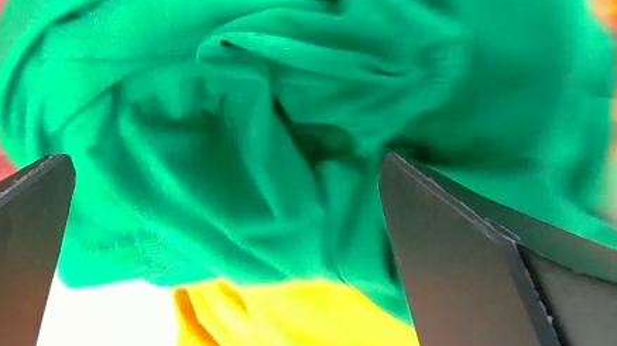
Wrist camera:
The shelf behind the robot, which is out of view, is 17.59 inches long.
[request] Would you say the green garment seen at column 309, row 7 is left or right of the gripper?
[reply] right
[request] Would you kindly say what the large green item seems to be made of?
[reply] Soft fabric.
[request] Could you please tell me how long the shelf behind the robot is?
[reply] The shelf behind the robot is 17.59 inches long.
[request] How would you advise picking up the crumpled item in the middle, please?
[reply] Pinch a raised fold gently.
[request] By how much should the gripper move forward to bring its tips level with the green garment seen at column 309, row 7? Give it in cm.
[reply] 3.9
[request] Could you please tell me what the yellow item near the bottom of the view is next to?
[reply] The yellow item is next to the crumpled green cloth.
